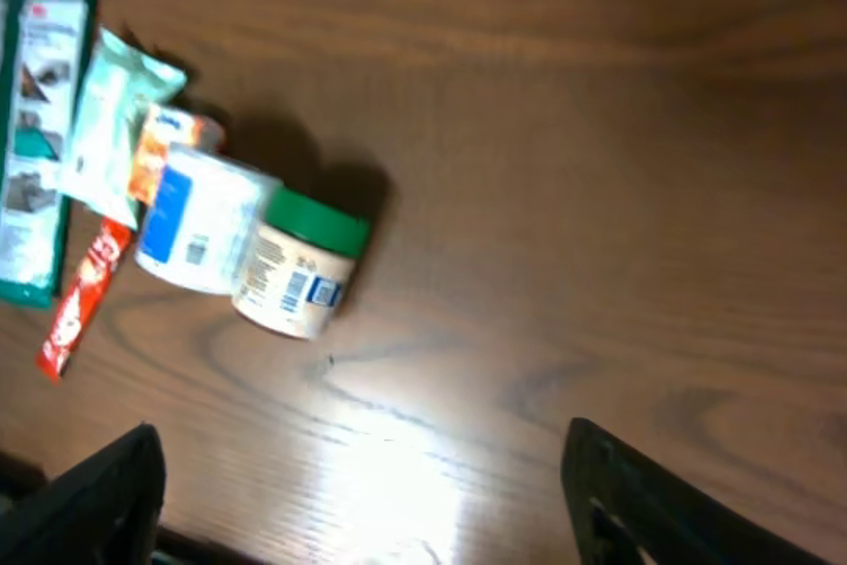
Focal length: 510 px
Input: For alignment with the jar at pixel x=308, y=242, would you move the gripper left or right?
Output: Left.
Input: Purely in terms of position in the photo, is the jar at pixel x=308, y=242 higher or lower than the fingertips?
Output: Higher.
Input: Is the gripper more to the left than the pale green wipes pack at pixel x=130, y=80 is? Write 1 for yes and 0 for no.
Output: 0
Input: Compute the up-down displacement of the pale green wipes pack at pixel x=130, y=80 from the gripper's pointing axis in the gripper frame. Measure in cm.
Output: Up 5.0 cm.
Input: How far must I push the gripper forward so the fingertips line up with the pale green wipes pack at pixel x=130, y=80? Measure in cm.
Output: 33.3 cm.
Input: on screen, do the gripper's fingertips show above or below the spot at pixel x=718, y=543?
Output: Above.
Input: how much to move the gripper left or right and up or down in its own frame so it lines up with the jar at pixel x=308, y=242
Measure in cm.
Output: Left 2.9 cm; down 3.4 cm.
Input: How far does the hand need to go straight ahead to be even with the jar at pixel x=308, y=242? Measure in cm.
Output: 21.2 cm.
